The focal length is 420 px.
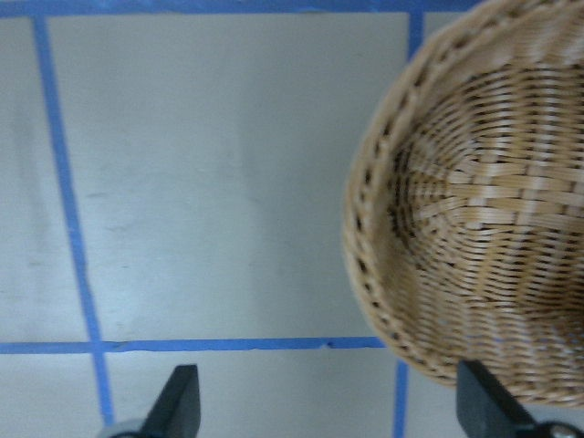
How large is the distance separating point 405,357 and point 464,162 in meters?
0.128

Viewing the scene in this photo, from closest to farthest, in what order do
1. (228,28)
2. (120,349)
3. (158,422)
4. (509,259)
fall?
(158,422)
(228,28)
(509,259)
(120,349)

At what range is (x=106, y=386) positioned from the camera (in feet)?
1.099

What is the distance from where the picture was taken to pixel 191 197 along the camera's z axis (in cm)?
29.3

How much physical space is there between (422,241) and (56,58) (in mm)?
266

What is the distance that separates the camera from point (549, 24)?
0.211m

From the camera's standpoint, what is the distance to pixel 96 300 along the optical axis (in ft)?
1.029

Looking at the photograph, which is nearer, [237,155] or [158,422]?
[158,422]

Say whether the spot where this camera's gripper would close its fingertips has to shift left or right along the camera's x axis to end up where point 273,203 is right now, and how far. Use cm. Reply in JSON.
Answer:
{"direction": "left", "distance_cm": 2.6}

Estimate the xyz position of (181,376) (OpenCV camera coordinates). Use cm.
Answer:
(-3.6, 5.0, 13.6)

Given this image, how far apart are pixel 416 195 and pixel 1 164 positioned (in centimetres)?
27.9

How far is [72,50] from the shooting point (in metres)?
0.265

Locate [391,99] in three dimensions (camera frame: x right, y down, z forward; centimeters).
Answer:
(4.8, -5.9, 20.7)

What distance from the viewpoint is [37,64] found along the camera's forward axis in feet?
0.875

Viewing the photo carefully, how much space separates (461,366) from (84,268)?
0.265 metres

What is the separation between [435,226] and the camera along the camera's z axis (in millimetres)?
287

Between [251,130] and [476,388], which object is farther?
[251,130]

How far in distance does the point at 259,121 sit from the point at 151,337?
0.182 m

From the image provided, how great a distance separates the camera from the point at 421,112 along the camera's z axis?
26.3 centimetres

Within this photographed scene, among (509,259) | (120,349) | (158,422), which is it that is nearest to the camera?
(158,422)

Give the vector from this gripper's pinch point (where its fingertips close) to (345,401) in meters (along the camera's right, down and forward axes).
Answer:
(0.030, 0.088, 0.181)

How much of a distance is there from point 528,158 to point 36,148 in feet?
1.060

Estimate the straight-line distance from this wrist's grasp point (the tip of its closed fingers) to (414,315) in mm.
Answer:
126

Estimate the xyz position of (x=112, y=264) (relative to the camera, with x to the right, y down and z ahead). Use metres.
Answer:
(-0.130, 0.031, 0.306)

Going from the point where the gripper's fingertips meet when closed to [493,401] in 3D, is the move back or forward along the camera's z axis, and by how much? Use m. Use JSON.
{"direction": "back", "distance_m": 0.043}

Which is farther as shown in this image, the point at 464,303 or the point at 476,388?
the point at 464,303

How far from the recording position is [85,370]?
1.084 feet
